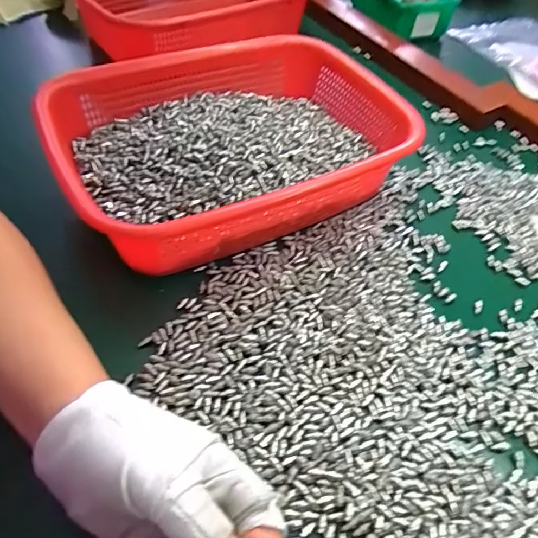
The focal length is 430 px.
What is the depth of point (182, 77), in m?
0.344
